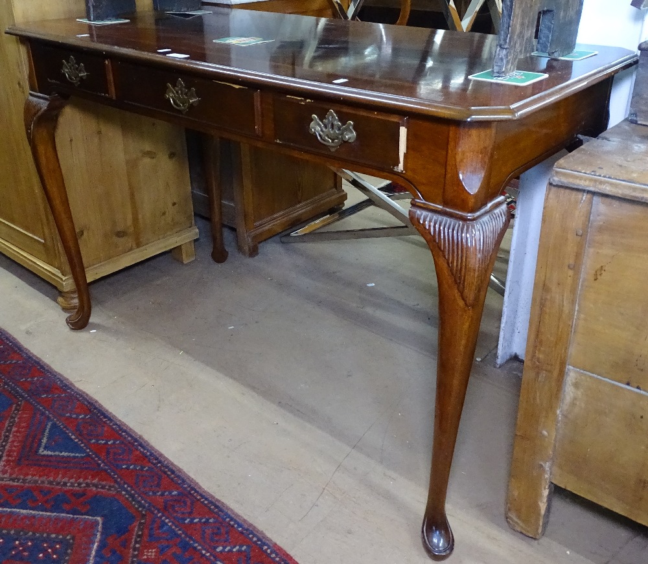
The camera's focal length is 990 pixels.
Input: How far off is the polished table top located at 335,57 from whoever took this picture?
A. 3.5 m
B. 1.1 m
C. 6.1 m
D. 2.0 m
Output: D.
